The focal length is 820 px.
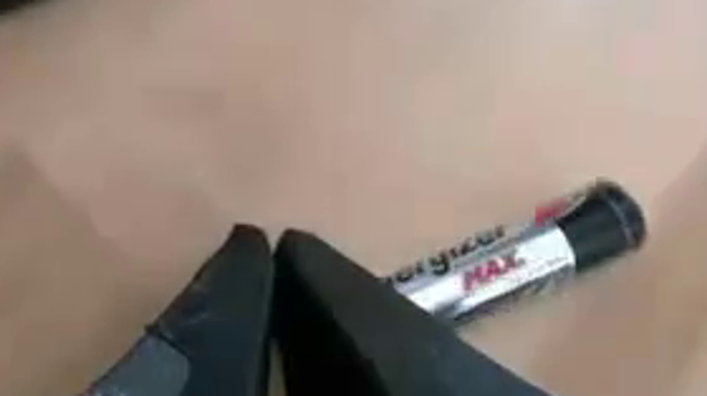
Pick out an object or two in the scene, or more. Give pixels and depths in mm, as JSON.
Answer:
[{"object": "battery", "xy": [523, 250], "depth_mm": 114}]

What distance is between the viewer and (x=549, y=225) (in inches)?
4.56

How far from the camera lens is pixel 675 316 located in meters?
0.121

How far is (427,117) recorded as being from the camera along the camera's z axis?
118 mm

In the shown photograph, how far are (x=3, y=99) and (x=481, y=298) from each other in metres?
0.068

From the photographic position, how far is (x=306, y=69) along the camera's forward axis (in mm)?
115

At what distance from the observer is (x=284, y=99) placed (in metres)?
0.113

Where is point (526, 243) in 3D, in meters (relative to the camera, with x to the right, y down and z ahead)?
(0.022, 0.006, 0.114)

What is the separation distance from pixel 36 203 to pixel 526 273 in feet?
0.210

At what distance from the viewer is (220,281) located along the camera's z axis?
0.088 metres

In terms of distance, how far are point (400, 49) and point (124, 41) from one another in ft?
0.129

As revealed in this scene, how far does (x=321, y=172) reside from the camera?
0.369ft

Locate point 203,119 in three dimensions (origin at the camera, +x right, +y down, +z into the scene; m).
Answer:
(-0.021, -0.011, 0.110)

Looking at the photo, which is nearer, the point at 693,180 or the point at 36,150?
the point at 36,150

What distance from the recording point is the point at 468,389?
69mm

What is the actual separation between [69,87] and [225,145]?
23 mm
